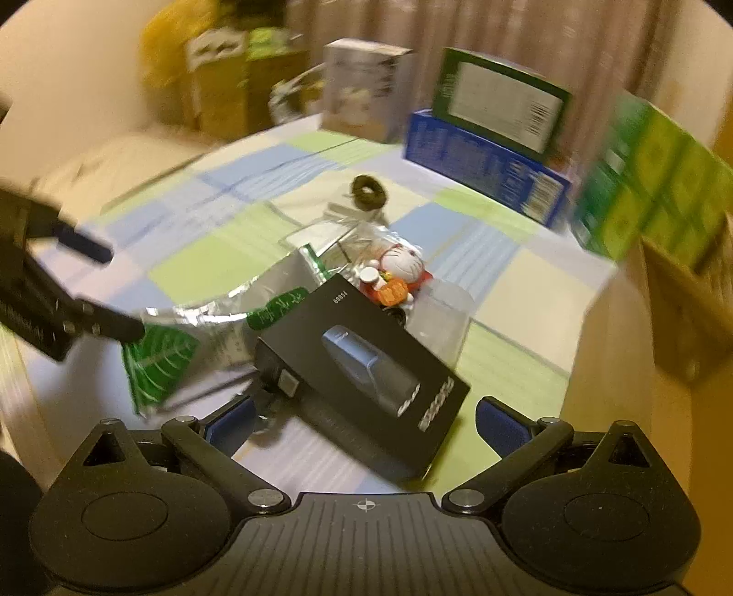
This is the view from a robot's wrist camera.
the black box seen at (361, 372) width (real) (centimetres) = 8.3
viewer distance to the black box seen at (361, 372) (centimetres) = 19.3
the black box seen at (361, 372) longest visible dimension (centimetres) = 11.7
